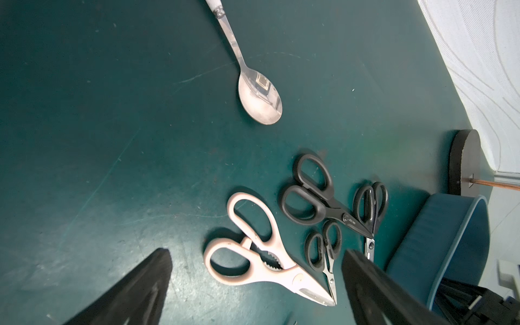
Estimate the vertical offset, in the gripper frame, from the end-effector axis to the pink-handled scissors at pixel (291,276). It's 11.1 cm down.
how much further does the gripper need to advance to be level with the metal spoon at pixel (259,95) The metal spoon at pixel (259,95): 10.0 cm.
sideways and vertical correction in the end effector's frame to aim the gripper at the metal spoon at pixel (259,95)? It's 0.1 cm right and 6.2 cm up.
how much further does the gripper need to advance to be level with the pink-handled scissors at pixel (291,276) The pink-handled scissors at pixel (291,276): 6.0 cm.
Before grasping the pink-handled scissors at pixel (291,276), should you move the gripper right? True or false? true
